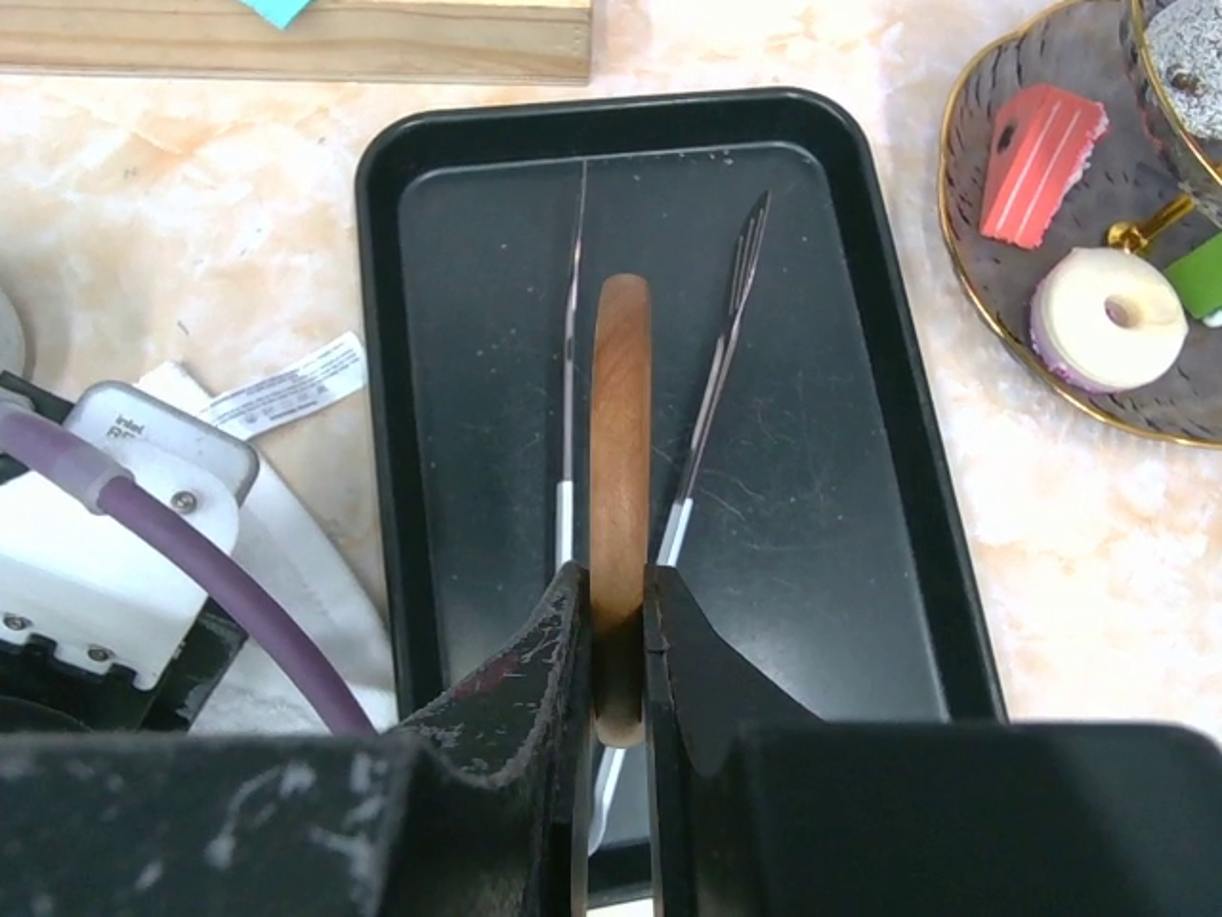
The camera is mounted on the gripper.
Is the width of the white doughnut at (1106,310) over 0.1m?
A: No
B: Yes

A: No

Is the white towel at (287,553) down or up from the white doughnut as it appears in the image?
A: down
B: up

A: down

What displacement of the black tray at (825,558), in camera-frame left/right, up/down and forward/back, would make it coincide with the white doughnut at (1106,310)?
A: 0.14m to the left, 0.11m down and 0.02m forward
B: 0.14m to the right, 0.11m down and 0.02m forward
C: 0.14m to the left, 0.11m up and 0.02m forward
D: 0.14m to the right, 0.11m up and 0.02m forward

D: 0.14m to the right, 0.11m up and 0.02m forward

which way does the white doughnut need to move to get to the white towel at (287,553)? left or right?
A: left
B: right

A: left

